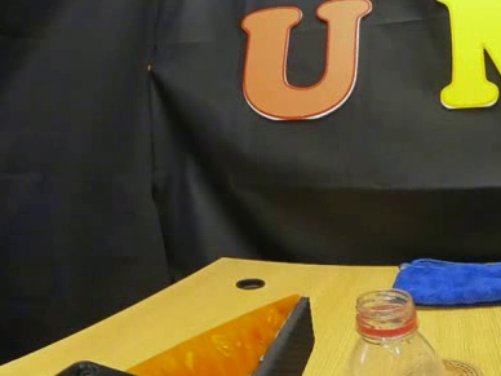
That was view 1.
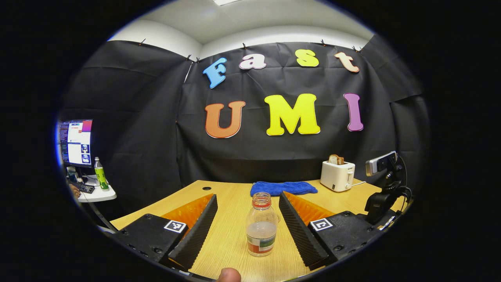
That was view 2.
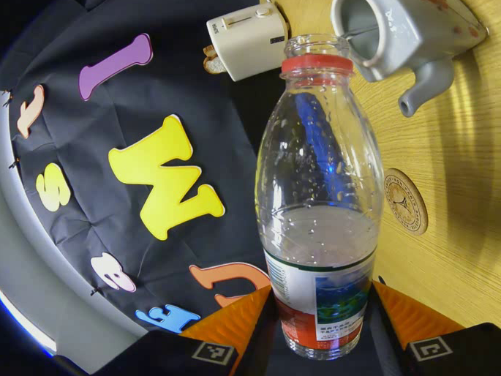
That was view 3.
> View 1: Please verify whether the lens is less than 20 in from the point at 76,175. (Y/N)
N
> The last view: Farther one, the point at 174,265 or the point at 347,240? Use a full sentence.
When the point at 174,265 and the point at 347,240 are compared by camera distance, the farther is the point at 174,265.
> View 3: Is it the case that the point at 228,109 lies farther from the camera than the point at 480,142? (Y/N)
Y
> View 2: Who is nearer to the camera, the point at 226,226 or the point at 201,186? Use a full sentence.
Comparing the point at 226,226 with the point at 201,186, the nearer to the camera is the point at 226,226.
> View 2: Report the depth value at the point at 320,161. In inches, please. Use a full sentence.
The picture puts the point at 320,161 at a depth of 27.0 in.
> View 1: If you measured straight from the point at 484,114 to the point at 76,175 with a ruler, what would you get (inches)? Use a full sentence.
Measured point to point, the point at 484,114 and the point at 76,175 are 33.2 in apart.
